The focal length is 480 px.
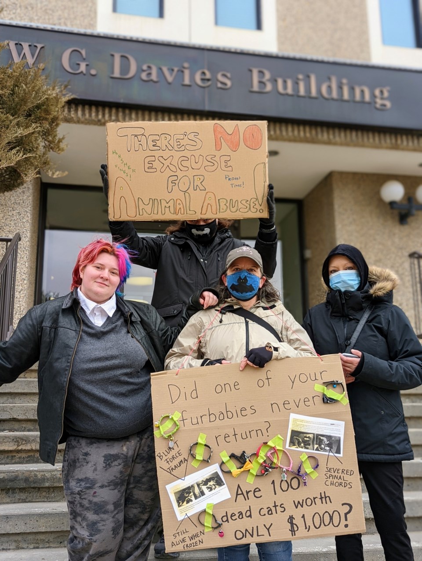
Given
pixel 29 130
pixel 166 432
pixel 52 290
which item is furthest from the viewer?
pixel 52 290

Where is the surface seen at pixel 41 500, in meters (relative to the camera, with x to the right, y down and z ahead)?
(-1.14, 1.48, 3.25)

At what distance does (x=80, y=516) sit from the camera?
2.02 metres

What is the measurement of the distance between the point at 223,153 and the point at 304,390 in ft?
4.29

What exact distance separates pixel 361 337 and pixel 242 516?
1.05m

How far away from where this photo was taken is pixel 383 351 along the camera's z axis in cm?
243

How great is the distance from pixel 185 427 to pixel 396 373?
1.03 meters

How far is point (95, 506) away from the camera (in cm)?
202

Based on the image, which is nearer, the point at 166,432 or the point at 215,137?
the point at 166,432

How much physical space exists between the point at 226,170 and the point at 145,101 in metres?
3.26

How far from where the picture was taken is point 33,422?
12.2ft

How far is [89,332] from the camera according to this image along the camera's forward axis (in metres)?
2.14

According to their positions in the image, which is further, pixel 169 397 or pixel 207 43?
pixel 207 43

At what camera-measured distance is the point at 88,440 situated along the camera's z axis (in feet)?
6.84

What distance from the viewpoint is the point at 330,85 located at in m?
5.89

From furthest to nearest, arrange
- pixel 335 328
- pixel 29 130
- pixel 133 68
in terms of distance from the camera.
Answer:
pixel 133 68 > pixel 29 130 > pixel 335 328

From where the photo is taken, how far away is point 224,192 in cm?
259

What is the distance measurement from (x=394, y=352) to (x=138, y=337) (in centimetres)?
127

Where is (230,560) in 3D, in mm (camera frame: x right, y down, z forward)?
(89, 1276, 2209)

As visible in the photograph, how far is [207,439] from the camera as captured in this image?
2.02 metres

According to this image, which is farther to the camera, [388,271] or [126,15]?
[126,15]

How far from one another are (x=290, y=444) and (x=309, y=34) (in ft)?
20.2

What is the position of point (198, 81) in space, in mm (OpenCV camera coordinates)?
(-148, -2280, 5543)
